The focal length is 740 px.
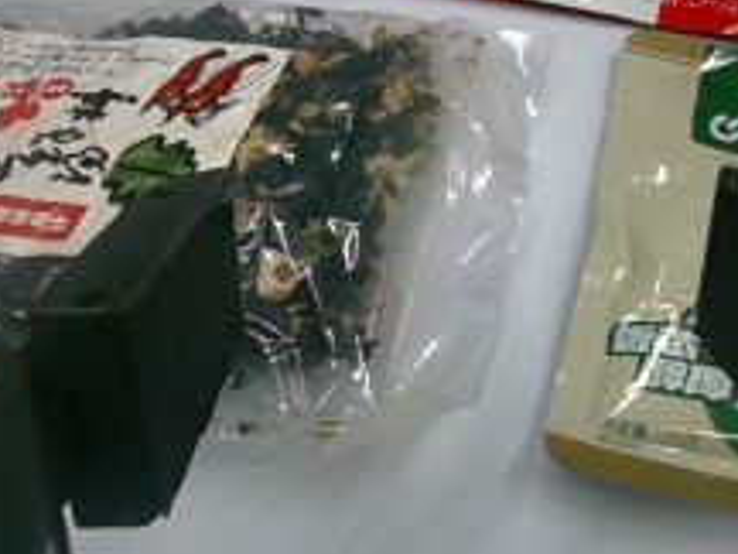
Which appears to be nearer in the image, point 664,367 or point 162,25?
point 664,367

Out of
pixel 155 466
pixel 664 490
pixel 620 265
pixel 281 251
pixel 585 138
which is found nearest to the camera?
pixel 155 466

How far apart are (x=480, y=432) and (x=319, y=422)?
0.043 meters

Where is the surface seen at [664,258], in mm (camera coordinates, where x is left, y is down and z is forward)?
(-89, -6, 217)

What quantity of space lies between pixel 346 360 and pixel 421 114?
0.097m

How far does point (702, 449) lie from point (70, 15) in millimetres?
260

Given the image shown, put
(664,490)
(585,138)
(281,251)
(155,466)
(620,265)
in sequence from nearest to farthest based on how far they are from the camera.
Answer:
1. (155,466)
2. (664,490)
3. (281,251)
4. (620,265)
5. (585,138)

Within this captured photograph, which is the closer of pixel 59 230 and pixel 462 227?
pixel 59 230

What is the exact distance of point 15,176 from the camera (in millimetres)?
218

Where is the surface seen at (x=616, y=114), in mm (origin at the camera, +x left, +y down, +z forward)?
(-87, -57, 253)

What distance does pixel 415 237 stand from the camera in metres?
0.215

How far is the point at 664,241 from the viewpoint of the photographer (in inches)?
8.70

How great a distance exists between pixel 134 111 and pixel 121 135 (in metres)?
0.012

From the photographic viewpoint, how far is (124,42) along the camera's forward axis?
261mm

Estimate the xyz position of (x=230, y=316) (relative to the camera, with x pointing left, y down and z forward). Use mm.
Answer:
(19, 5, 106)

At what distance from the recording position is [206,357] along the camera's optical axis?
97 mm

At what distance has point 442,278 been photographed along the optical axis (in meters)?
0.211

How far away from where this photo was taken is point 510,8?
0.299 m

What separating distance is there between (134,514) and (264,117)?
0.528 feet

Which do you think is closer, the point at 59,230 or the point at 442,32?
the point at 59,230

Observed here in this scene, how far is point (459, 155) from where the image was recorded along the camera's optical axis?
23.8 centimetres

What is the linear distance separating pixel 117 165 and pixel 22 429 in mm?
158

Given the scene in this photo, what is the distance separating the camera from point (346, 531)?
0.177 metres
